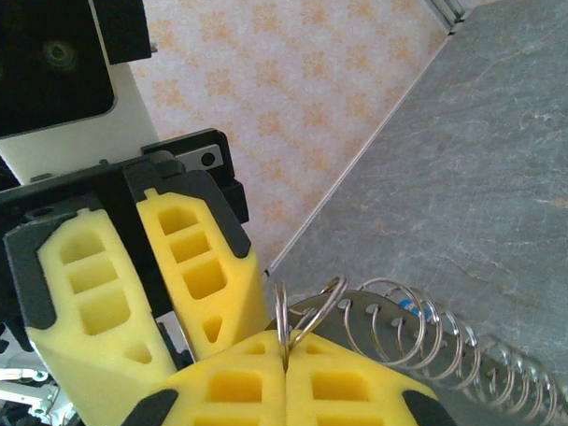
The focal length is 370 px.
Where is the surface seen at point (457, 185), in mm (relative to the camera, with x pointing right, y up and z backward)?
(224, 36, -467)

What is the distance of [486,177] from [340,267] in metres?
0.24

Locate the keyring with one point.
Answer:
[282, 313]

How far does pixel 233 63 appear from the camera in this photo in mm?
670

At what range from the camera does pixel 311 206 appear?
0.81m

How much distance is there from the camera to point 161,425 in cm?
5.5

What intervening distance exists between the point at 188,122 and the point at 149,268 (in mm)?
594

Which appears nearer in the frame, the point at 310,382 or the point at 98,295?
the point at 310,382

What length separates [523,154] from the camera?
1.350 feet

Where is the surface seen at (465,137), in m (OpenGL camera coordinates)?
(0.252, 0.104, -0.500)

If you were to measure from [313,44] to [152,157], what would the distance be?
0.65 metres

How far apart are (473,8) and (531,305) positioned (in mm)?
600

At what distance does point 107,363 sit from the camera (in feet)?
0.26

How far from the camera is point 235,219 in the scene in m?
0.11

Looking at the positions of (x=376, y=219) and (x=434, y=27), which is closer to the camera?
(x=376, y=219)

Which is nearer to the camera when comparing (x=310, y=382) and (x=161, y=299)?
(x=310, y=382)

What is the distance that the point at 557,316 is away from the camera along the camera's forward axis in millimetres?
303

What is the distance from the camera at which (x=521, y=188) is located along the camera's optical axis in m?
0.39
